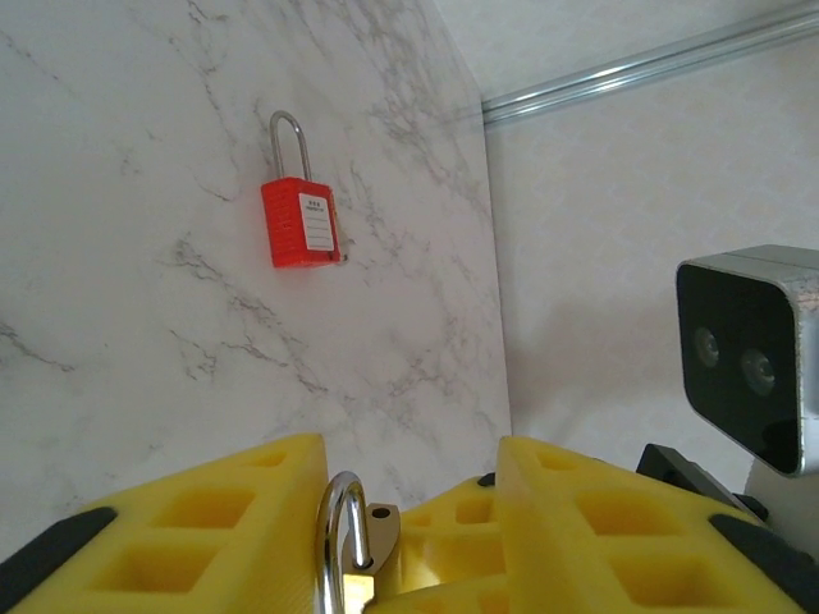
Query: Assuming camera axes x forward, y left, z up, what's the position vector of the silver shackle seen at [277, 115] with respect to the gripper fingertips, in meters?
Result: [0.180, 0.073, 0.134]
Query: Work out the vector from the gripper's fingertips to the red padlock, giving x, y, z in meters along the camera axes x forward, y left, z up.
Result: [0.167, 0.057, 0.081]
